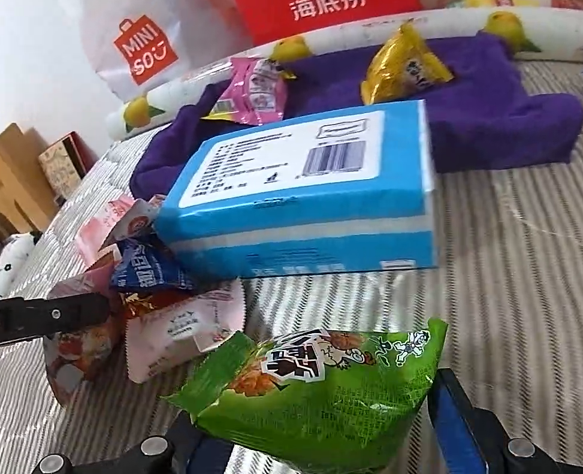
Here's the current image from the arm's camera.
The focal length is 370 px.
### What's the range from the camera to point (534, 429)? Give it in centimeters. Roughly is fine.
11cm

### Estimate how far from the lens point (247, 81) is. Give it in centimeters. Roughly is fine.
35cm

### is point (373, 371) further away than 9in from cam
no

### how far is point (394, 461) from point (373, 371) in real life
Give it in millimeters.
64mm

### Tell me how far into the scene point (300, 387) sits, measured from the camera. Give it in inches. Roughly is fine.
3in

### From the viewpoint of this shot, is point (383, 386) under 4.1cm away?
no

